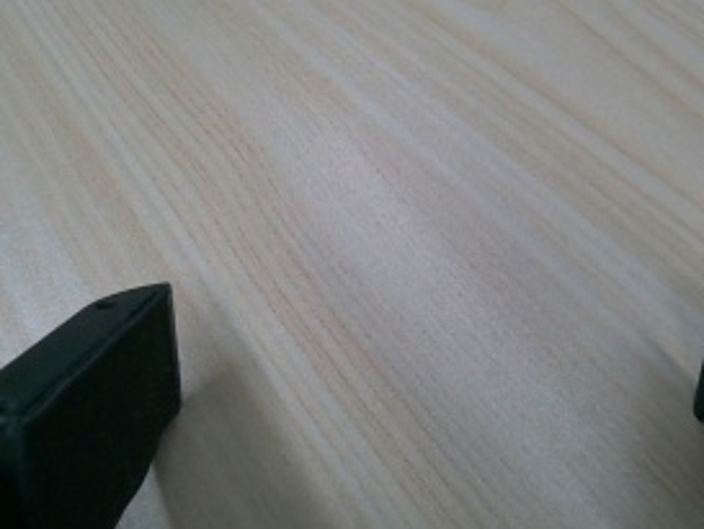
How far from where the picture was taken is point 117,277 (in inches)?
4.43

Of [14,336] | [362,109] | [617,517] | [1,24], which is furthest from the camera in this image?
[1,24]

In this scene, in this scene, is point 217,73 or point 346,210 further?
point 217,73

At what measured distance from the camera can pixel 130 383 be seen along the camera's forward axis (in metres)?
0.069

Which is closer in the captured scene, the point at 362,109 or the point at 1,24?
the point at 362,109

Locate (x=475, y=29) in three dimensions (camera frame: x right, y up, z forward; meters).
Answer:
(0.031, 0.059, 0.139)

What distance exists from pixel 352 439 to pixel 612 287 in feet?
0.187

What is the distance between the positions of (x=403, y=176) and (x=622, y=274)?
0.048 metres

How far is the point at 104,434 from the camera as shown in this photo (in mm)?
64

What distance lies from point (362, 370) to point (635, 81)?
95 mm

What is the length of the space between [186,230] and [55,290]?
1.07 inches

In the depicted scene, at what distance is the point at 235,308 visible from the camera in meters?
0.108

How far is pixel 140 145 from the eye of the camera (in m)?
0.128

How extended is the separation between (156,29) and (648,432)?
0.144m

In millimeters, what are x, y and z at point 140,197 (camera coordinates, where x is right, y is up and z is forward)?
(-45, 14, 121)

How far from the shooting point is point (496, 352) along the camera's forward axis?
10.1cm

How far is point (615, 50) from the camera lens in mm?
134

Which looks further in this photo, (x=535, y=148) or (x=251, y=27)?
(x=251, y=27)

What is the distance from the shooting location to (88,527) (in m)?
0.063

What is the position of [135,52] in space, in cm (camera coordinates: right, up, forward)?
(-5.4, 5.3, 14.2)

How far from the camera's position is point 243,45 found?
0.141 m

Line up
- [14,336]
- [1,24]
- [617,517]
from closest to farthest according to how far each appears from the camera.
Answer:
[617,517], [14,336], [1,24]

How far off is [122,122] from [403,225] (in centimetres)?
7.0
